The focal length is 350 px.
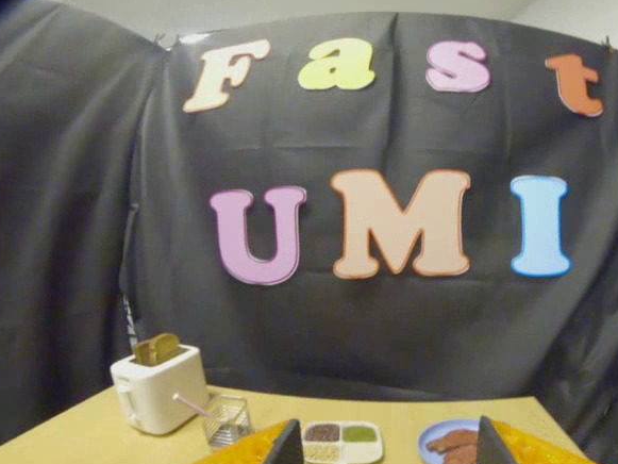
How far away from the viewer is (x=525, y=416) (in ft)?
1.69

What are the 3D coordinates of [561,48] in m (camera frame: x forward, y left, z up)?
(0.750, -0.711, 0.736)

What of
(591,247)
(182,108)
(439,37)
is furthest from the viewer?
(182,108)

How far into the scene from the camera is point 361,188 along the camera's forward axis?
2.937 ft

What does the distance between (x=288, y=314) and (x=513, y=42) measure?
1.18 metres

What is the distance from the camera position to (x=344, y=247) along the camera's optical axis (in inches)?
35.46

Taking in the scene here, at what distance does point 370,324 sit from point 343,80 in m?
0.80

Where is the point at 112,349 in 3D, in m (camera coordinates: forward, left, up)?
(1.083, 0.764, -0.436)

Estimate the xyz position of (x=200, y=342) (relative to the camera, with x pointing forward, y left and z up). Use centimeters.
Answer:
(107.4, 37.8, -39.3)

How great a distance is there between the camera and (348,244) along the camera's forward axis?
0.90 meters

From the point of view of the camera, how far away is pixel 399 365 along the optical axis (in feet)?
2.71

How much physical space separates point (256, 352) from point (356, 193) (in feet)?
1.98

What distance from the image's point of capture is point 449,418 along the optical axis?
1.860 feet

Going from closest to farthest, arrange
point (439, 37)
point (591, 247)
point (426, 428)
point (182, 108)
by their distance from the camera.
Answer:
point (426, 428) < point (591, 247) < point (439, 37) < point (182, 108)

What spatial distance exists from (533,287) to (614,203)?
0.35 m

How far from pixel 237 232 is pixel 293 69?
60.7cm

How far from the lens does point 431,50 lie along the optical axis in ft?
2.91

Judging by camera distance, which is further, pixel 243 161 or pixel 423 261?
pixel 243 161

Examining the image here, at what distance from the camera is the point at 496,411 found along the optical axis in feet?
1.85

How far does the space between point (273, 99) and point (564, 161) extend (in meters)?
0.86

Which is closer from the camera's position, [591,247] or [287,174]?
[591,247]

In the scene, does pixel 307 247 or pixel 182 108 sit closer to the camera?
pixel 307 247

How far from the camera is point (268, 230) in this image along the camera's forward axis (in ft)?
3.25
